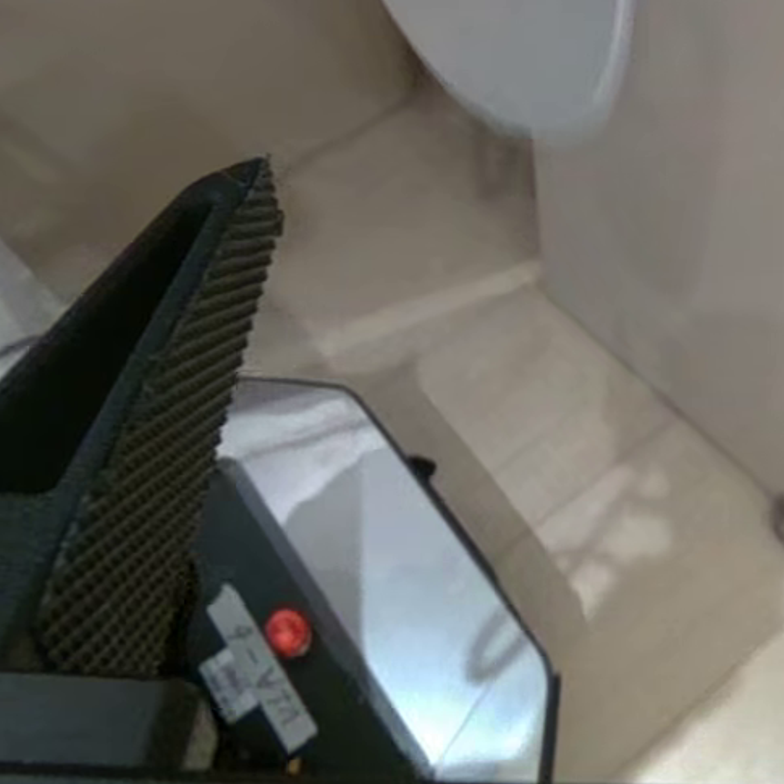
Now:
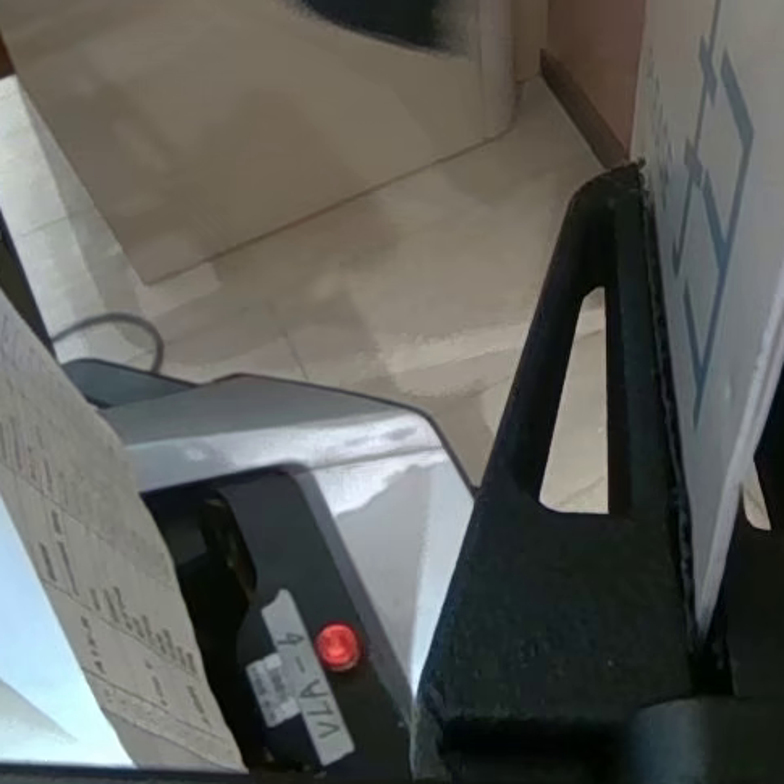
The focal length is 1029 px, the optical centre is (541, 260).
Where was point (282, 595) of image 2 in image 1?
[225, 590]
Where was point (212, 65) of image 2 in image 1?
[87, 69]
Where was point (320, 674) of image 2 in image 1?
[274, 663]
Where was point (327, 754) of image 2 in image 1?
[291, 740]
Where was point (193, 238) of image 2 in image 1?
[100, 249]
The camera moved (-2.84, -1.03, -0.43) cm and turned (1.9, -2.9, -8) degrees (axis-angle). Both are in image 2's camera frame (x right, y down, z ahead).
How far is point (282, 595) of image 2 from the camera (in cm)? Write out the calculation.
In image 1: (225, 590)
Lens distortion: small
Without the rotation = (225, 590) rotated by (-1.9, 2.9, 8) degrees = (233, 579)
Shift in x = 233 - 282 = -49 px
Pixels from centre = 233 - 541 = -308 px
Depth = (focal length * move right - pixels from centre * move ahead) / shift = (1029 * (-2.84) - (-308) * (-0.43)) / (-49) = (-2922.36 - 132.44) / (-49) = -3054.8 / (-49) = 62.3 cm
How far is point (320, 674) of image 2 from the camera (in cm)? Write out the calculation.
In image 1: (274, 663)
Lens distortion: small
Without the rotation = (274, 663) rotated by (-1.9, 2.9, 8) degrees = (270, 659)
Shift in x = 270 - 320 = -50 px
Pixels from centre = 270 - 541 = -271 px
Depth = (focal length * move right - pixels from centre * move ahead) / shift = (1029 * (-2.84) - (-271) * (-0.43)) / (-50) = (-2922.36 - 116.53) / (-50) = -3038.89 / (-50) = 60.8 cm
